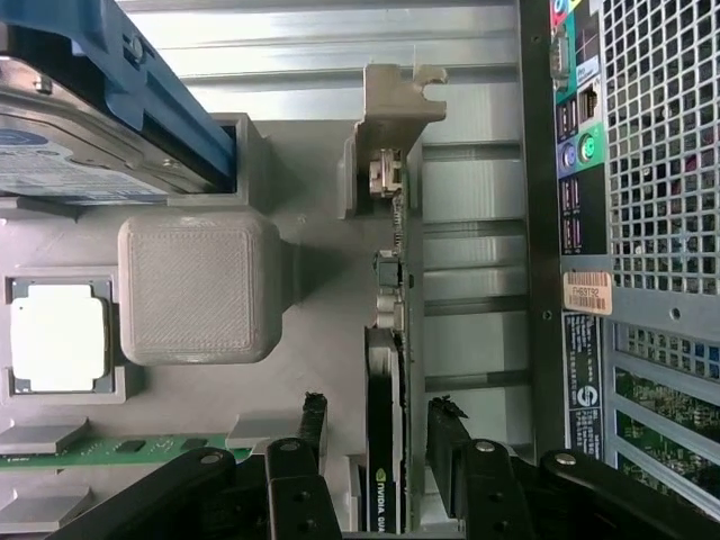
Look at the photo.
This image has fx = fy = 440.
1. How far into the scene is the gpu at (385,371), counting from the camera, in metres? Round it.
0.15 m.
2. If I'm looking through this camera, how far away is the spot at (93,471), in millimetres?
218 mm.
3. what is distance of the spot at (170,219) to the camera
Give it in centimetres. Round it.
8 cm.
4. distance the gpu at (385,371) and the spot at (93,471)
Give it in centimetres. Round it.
17 cm.
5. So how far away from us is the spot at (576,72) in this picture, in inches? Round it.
8 in.
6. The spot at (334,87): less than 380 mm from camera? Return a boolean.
True
